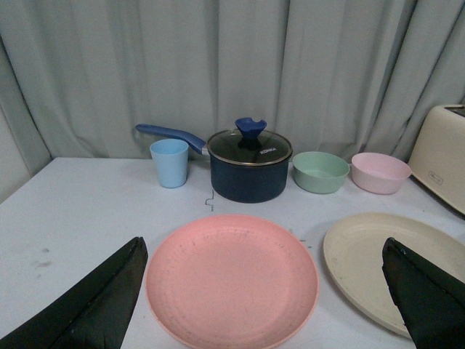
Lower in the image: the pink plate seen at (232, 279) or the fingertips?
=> the pink plate seen at (232, 279)
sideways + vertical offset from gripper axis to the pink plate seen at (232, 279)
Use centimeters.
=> left by 0.8 centimeters / down by 25.9 centimeters
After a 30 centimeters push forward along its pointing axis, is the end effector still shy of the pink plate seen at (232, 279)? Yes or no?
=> no
